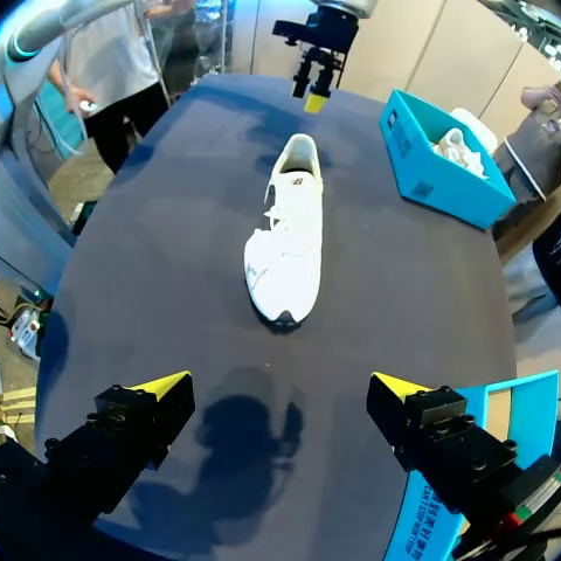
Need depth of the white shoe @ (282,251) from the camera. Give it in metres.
approx. 0.302 m
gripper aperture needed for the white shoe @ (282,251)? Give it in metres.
approx. 0.088 m
